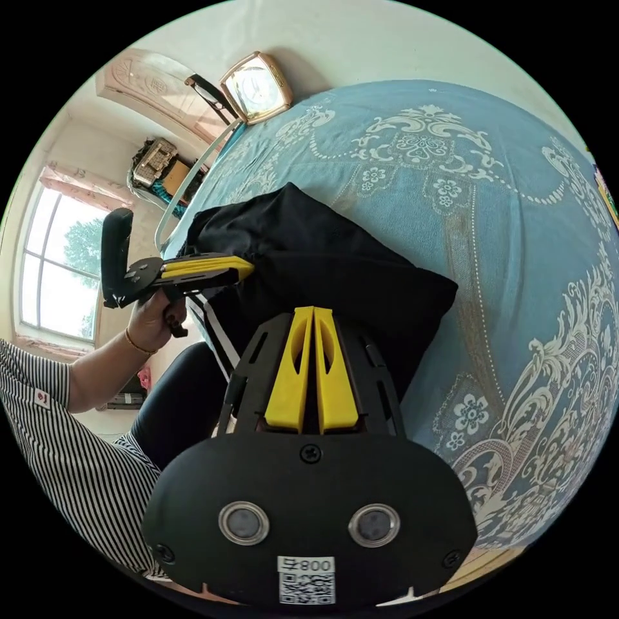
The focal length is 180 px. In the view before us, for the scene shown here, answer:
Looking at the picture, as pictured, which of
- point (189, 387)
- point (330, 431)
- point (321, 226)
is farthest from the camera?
point (189, 387)

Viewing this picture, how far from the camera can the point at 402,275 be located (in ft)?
0.475

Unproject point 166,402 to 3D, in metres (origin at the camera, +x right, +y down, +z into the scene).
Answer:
(-0.329, 0.204, 0.308)

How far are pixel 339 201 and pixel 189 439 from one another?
58.0cm

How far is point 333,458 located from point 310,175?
42.6 centimetres

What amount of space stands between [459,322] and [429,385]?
7.2 centimetres

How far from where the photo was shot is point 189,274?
0.175 metres

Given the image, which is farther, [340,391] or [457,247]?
[457,247]

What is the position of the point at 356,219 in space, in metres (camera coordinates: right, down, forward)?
(0.069, -0.136, 0.237)

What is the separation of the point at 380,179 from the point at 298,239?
16.7 cm

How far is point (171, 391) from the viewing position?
0.320m

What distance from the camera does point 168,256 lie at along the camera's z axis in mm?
691

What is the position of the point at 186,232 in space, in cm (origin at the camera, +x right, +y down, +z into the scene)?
(-52.8, -34.9, 63.1)

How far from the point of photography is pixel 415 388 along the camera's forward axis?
0.158m

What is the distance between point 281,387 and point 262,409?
0.012 metres

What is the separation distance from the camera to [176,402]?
0.314 metres

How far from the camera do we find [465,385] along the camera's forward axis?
132 mm

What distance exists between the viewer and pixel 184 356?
0.358 m

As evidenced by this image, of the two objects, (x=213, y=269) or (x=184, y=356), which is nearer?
(x=213, y=269)

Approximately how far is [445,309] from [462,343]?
0.051 metres

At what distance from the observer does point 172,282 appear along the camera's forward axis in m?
0.166

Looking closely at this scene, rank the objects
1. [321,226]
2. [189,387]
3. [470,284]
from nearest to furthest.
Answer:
1. [470,284]
2. [321,226]
3. [189,387]

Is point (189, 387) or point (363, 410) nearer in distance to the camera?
point (363, 410)
